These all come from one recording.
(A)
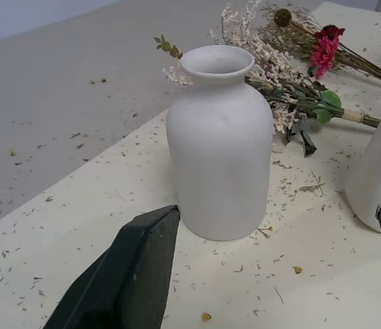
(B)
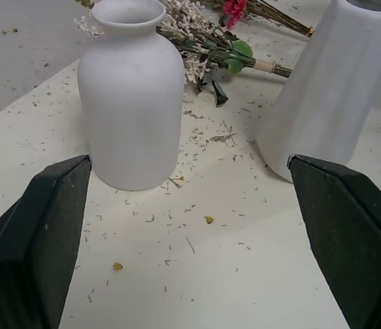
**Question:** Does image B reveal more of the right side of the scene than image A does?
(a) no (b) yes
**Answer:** (b)

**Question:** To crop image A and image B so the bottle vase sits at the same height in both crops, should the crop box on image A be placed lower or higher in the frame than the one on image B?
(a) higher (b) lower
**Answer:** (b)

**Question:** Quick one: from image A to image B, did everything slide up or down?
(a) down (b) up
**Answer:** (b)

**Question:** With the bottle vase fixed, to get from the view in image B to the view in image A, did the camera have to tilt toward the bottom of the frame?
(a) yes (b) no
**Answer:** (b)

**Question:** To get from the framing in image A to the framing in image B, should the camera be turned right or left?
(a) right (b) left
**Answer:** (a)

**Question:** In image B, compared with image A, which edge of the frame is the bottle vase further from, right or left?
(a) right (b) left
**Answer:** (a)

